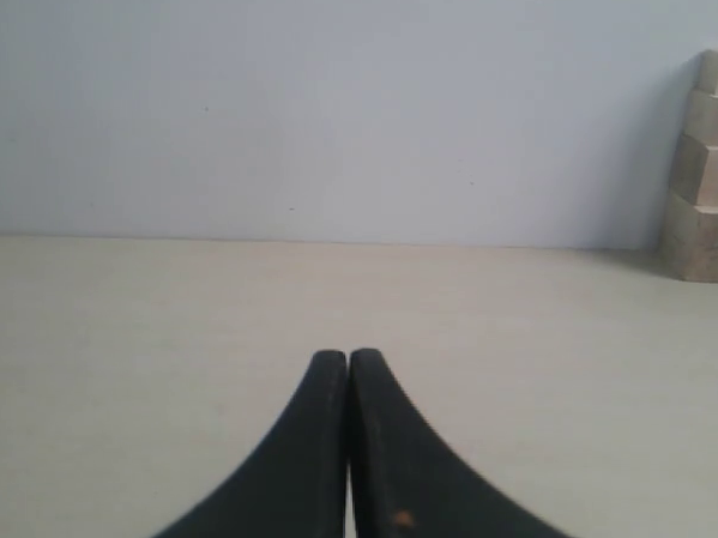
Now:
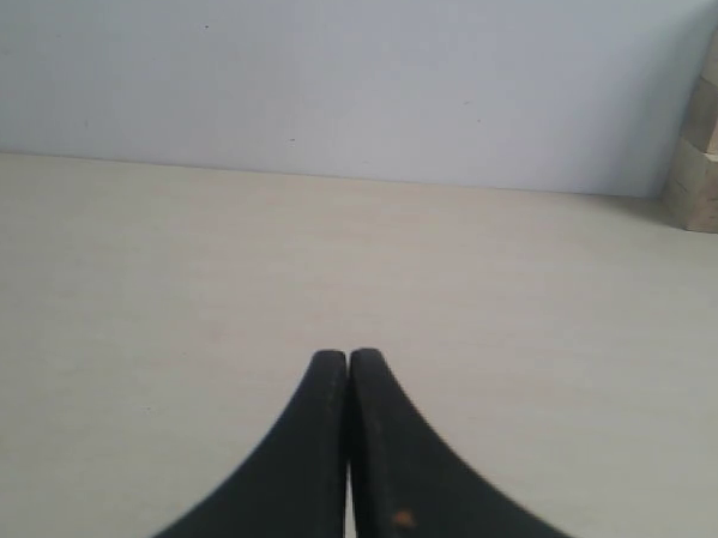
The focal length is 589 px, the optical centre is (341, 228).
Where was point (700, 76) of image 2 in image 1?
[683, 132]
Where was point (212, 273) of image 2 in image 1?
[217, 345]
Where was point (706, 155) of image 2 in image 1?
[696, 207]
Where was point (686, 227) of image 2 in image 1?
[683, 277]
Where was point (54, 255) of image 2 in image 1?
[61, 334]
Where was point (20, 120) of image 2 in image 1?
[29, 200]
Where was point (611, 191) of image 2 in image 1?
[607, 245]
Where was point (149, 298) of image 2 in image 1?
[154, 374]
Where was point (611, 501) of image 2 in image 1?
out of view
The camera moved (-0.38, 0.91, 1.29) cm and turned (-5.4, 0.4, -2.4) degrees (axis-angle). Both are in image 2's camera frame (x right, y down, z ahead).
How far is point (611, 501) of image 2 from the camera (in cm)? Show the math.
Match in image 1: out of view, so can't triangulate
Depth ≈ 32.6 cm
